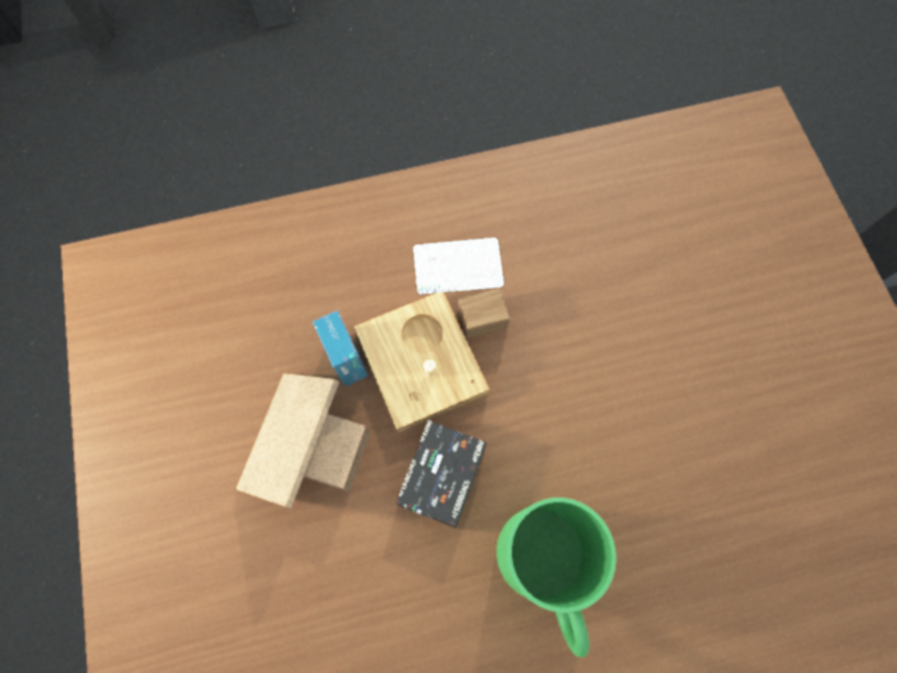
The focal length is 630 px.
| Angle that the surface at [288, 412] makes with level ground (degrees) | 37° |
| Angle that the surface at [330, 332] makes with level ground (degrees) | 0° |
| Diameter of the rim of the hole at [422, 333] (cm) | 4 centimetres |
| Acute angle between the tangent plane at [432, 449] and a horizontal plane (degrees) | 0° |
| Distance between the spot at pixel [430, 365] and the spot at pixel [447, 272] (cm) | 12 centimetres |
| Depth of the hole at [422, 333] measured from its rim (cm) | 1 centimetre |
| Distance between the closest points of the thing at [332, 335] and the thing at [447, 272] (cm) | 8 centimetres |
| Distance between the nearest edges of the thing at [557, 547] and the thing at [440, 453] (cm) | 4 centimetres |
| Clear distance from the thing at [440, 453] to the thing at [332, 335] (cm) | 8 centimetres |
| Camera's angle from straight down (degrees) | 19° |
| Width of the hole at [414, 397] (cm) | 1 centimetre |
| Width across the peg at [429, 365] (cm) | 1 centimetre |
